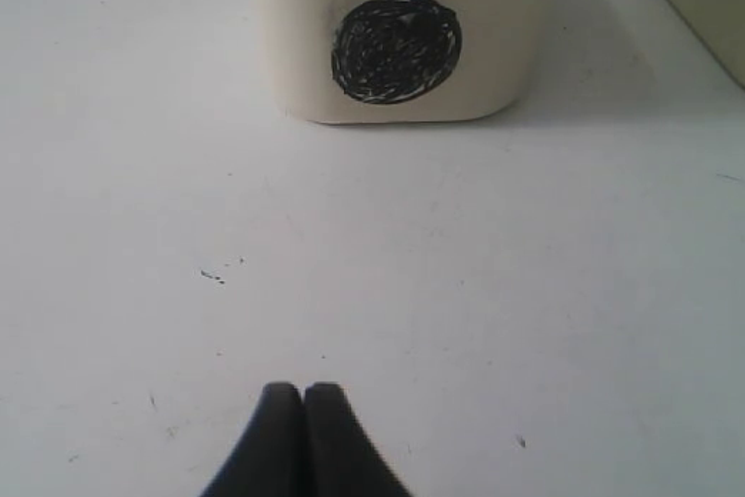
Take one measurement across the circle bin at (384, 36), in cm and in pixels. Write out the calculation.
Actual span ≈ 14.2 cm
Opposite edges: (261, 29), (540, 29)
Span in pixels = 540 − 261 = 279 px
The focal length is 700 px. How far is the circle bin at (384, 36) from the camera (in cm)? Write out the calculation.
Depth = focal length × actual span / span in pixels = 700 × 14.2 / 279 = 35.6 cm
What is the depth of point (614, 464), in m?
0.24
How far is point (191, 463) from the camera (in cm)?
24.9
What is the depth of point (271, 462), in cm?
8.9
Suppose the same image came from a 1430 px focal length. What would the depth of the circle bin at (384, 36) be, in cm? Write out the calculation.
Depth = focal length × actual span / span in pixels = 1430 × 14.2 / 279 = 72.8 cm
